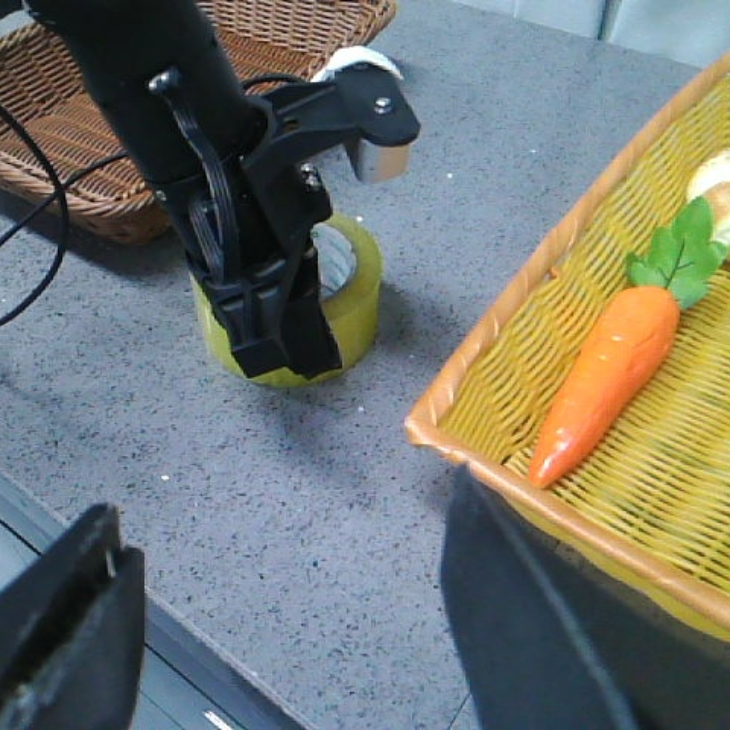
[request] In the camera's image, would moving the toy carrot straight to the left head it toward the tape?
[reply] yes
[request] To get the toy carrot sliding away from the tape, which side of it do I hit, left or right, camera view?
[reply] left
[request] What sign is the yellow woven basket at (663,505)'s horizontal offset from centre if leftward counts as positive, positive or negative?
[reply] negative
